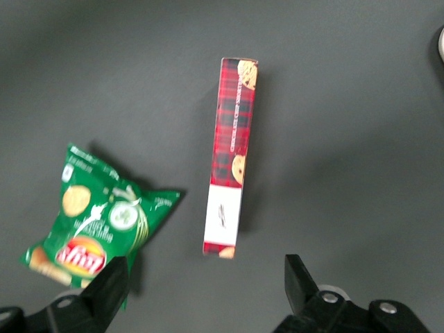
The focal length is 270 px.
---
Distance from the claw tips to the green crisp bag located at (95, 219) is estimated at 24.6 cm.
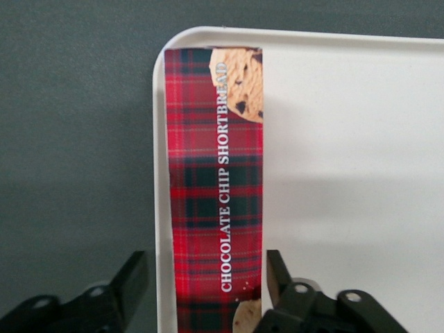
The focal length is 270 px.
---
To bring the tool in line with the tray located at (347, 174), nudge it right.
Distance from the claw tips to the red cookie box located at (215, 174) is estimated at 6.5 cm.
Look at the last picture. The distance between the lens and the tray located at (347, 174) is 20.7 cm.
